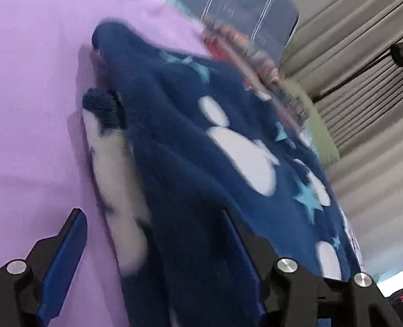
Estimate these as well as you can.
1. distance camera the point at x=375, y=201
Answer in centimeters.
Around 121.3 centimeters.
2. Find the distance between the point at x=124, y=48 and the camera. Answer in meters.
Around 0.166 meters.
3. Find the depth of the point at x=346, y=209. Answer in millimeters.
Around 1311 millimeters.
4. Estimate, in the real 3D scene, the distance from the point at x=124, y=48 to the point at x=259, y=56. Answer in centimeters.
Around 39.7 centimeters.
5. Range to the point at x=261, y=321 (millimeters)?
Around 68 millimeters.
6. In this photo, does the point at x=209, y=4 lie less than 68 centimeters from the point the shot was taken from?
No.
